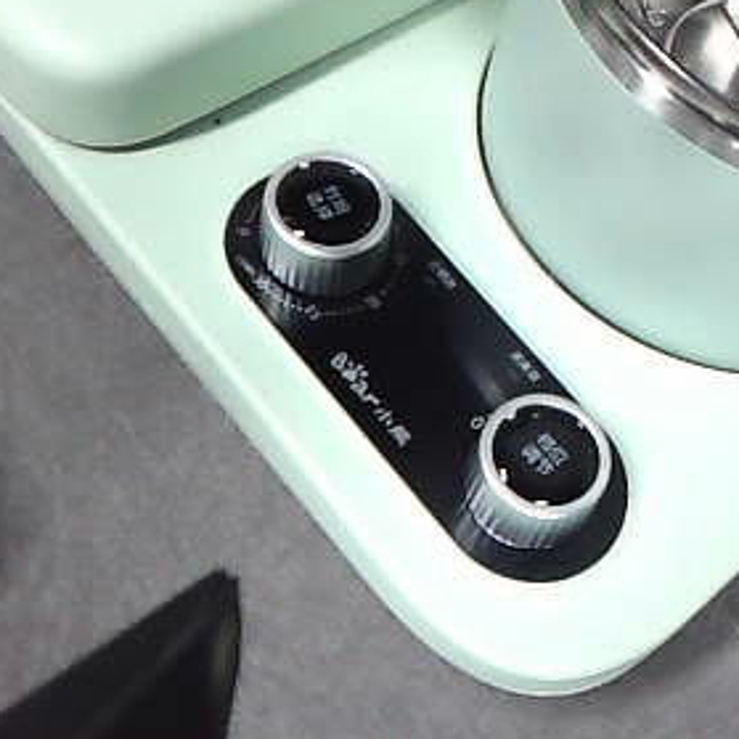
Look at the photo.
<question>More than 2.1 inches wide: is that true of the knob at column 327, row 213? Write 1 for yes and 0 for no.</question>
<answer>0</answer>
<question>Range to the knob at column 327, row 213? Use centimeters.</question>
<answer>Around 30.4 centimeters</answer>
